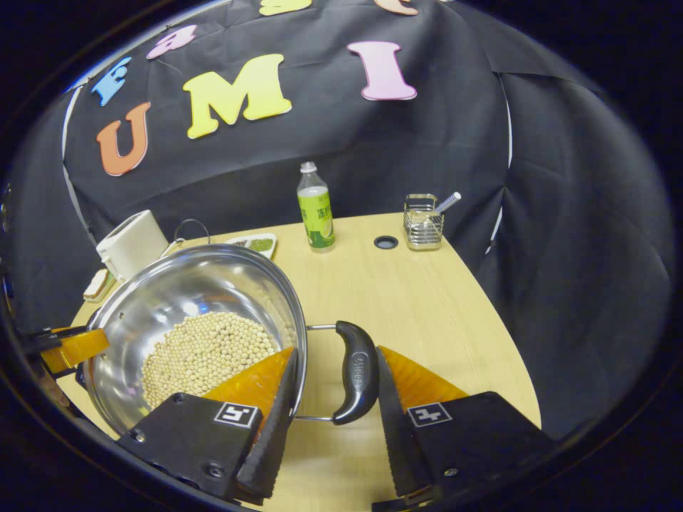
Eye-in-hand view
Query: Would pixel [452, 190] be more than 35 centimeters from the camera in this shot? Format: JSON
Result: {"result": true}
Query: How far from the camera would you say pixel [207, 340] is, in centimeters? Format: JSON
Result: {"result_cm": 19.9}
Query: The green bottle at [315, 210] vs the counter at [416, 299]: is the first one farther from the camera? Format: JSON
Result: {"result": true}
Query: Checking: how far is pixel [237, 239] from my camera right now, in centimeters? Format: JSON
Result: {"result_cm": 57.4}
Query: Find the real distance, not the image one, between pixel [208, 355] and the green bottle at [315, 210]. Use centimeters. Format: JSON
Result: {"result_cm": 34.9}
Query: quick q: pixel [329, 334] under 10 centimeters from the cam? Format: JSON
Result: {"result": false}
